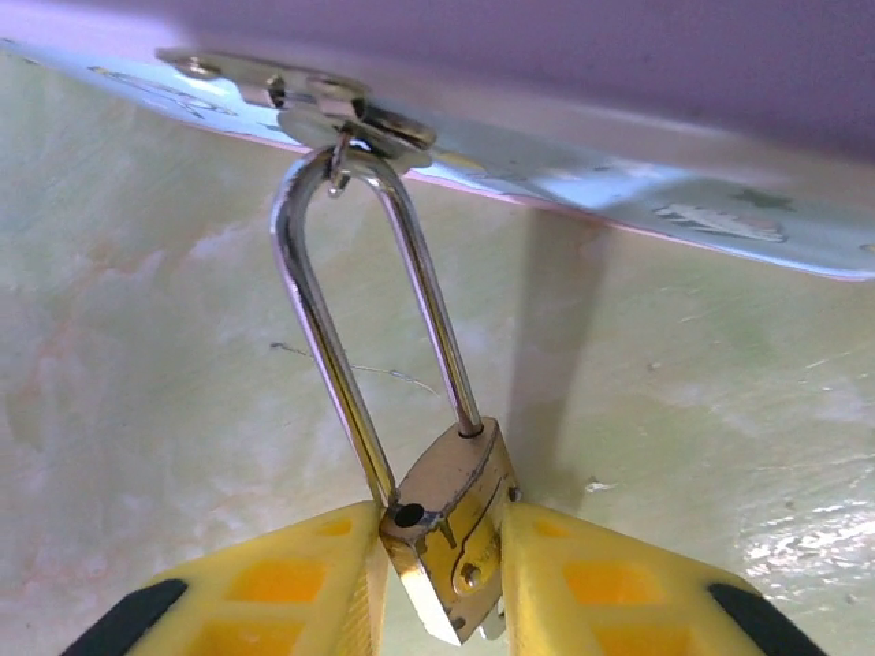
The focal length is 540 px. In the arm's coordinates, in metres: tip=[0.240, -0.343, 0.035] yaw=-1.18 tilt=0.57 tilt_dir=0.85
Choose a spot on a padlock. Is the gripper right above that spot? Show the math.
Padlock: at (447, 525)
Spot straight below the gripper: (443, 495)
Error right in the image ≈ 0.004 m
Error up in the image ≈ -0.001 m
Image right, in the arm's axes = (cos(yaw), sin(yaw)) = (cos(-1.18), sin(-1.18)) = (0.381, -0.925)
Image up, in the arm's axes = (-sin(yaw), cos(yaw)) = (0.925, 0.381)
Move = error right · image right + error up · image up = 0.004 · (0.381, -0.925) + (-0.001) · (0.925, 0.381) = (0.001, -0.004) m
Target = tip + move = (0.240, -0.343) + (0.001, -0.004) = (0.241, -0.347) m
Distance to move = √(0.001² + (-0.004)²) = 0.004 m
Lined up (within 0.02 m)? 0.004 < 0.02, so yes
